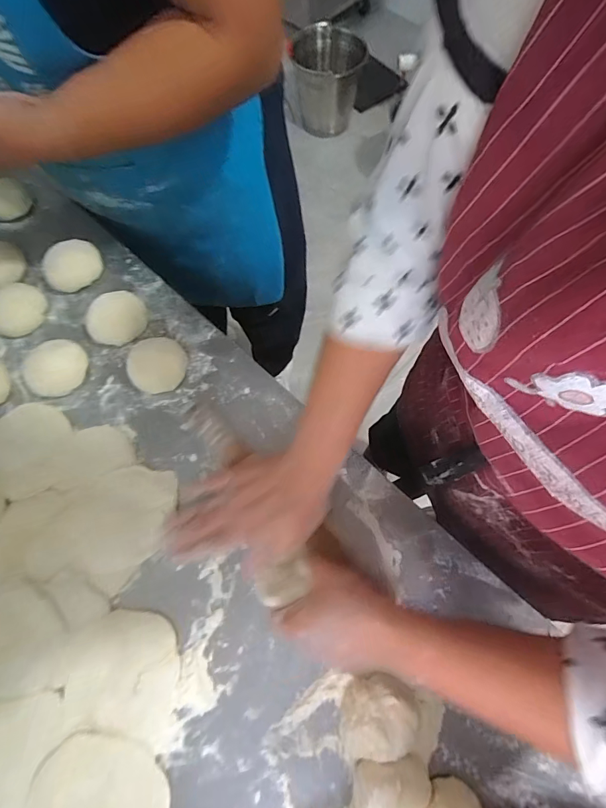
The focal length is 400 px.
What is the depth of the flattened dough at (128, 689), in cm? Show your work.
Edge pixels: (154, 613), (155, 752)
Physical size ≈ 12.6 cm
Apparent size = √((155 − 154)² + (752 − 613)²) = 139 px
Distance = focal length × physical size / apparent size = 400 × 12.6 / 139 = 36.3 cm
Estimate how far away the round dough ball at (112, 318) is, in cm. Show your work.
Edge pixels: (84, 319), (148, 319)
Physical size ≈ 7.7 cm
Apparent size = 148 − 84 = 64 px
Distance = focal length × physical size / apparent size = 400 × 7.7 / 64 = 48.1 cm
